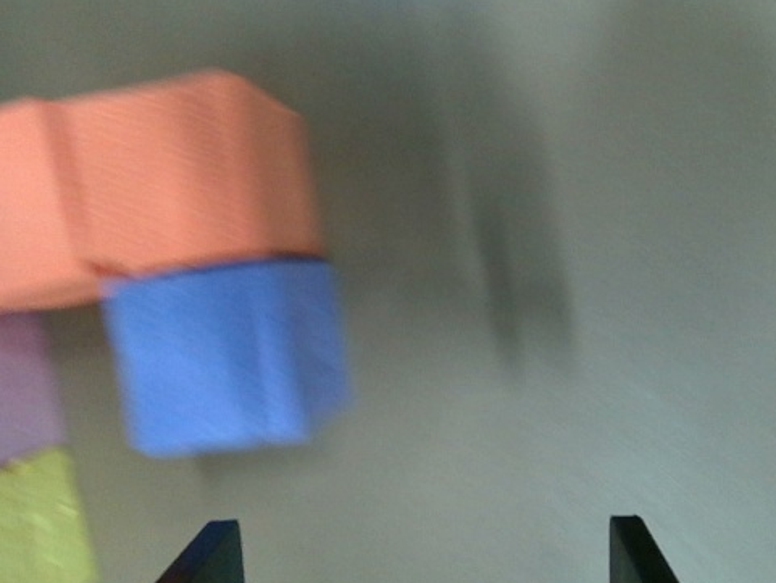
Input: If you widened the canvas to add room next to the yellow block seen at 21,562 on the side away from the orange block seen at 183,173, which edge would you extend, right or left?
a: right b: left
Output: b
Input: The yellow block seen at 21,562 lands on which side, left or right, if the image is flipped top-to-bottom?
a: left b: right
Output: a
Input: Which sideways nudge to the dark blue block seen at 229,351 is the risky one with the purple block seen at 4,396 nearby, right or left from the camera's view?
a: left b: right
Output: a
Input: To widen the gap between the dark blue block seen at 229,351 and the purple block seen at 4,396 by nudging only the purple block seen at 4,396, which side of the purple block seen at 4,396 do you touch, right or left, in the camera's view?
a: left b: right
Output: b
